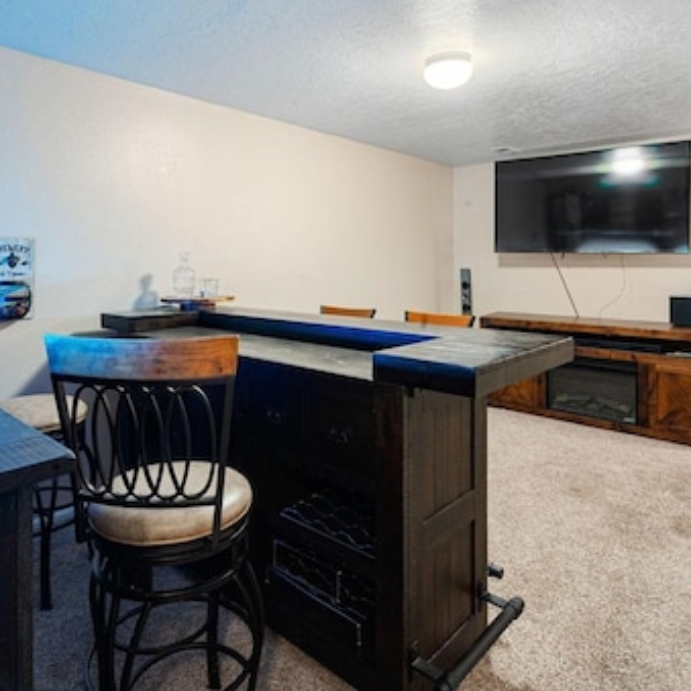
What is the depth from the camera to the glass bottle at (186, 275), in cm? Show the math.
Edge pixels: (183, 252), (185, 298)
Real size parallel to the image plane: about 29.8 cm
Size in pixels = sqrt((185 - 183)^2 + (298 - 252)^2) = 46 px
Focal length: about 510 px
Distance from the camera = focal length * real size / size in pixels = 510 * 29.8 / 46 = 330.4 cm
